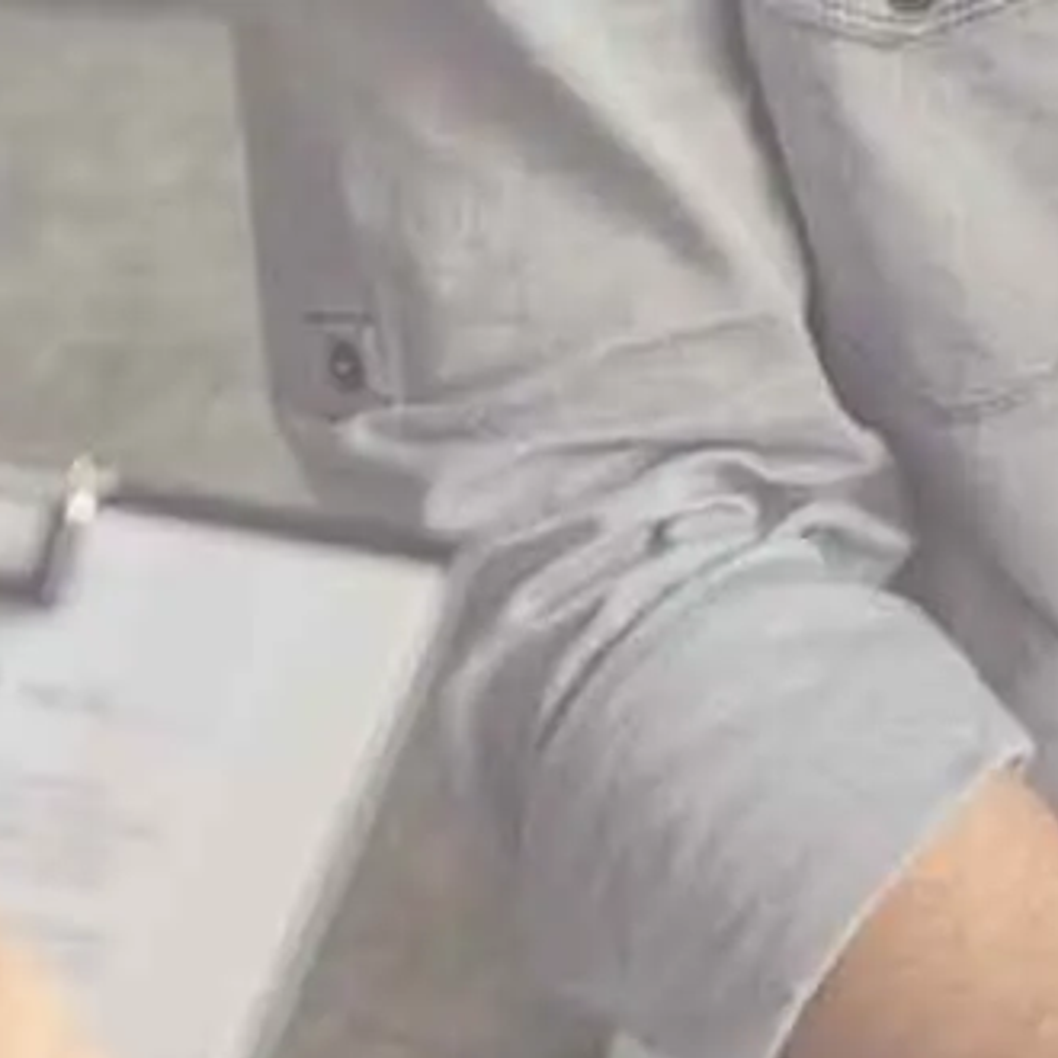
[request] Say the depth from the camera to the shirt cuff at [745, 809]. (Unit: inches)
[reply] 63.1 in
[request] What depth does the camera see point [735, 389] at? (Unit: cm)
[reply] 162.5 cm
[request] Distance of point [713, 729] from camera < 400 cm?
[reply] Yes
